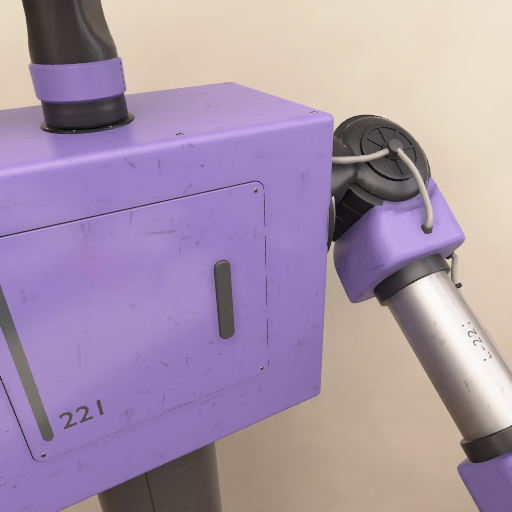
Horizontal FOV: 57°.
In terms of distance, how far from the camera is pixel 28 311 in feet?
1.025

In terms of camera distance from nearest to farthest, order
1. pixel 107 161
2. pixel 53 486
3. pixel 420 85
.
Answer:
pixel 107 161, pixel 53 486, pixel 420 85

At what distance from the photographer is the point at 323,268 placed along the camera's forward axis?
1.407 ft

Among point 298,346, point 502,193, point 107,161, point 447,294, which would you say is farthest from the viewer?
point 502,193

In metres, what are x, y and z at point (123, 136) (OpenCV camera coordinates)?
(-0.091, -0.082, 0.324)

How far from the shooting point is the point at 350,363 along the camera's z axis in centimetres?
94.0

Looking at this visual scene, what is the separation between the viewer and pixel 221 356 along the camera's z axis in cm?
41.3

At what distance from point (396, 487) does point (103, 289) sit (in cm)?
108.2

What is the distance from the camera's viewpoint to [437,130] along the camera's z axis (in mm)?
719

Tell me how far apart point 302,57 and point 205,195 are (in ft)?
1.322

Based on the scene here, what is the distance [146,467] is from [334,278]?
1.627ft

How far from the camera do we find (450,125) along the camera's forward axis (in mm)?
717

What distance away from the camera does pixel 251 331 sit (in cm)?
41.8

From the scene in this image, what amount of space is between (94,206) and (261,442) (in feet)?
2.820

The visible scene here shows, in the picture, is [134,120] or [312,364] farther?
[312,364]

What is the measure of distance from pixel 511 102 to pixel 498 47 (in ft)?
0.282

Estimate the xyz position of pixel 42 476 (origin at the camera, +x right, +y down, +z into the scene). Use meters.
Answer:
(-0.171, 0.177, 0.378)

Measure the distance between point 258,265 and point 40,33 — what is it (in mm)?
224

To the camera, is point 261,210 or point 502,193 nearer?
point 261,210

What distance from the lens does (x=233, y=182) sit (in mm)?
346

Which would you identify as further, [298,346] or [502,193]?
[502,193]

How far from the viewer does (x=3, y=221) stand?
283 mm

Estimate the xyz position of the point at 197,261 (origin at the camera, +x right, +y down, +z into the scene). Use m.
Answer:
(-0.044, 0.004, 0.359)
